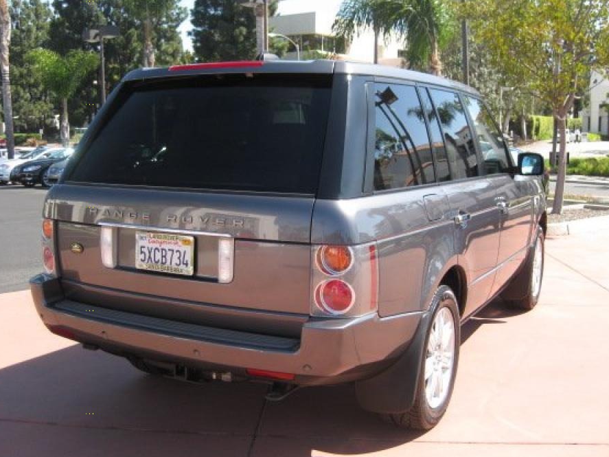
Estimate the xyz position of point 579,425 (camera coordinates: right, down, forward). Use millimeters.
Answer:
(1574, 1126, 4109)

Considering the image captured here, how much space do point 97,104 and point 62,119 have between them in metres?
9.74

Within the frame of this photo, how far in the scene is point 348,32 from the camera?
2326cm

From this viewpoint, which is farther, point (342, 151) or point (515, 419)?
point (515, 419)

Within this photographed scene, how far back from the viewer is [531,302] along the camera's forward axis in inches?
259

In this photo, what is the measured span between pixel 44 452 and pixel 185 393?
107cm

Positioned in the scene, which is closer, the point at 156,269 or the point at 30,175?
the point at 156,269

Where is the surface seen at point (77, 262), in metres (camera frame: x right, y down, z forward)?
(-1.21, 0.18, 3.81)

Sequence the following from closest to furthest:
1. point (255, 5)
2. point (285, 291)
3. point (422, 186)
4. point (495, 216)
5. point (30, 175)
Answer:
point (285, 291)
point (422, 186)
point (495, 216)
point (255, 5)
point (30, 175)

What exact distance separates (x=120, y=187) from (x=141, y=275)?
1.59 ft

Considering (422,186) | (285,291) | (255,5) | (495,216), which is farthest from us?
(255,5)

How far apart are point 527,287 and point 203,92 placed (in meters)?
3.80

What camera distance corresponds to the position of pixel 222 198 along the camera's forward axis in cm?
335

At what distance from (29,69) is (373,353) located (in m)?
67.7

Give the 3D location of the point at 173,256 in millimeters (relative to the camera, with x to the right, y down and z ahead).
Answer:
(-635, 136, 3459)

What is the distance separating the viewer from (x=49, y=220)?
12.9 ft

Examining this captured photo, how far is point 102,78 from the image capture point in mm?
26296

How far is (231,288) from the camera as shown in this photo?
130 inches

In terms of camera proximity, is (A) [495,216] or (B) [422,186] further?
(A) [495,216]

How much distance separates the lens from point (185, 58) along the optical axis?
59.4 metres

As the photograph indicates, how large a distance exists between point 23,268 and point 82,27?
5242 centimetres

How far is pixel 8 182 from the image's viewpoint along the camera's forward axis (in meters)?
26.3

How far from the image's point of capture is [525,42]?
41.5 feet
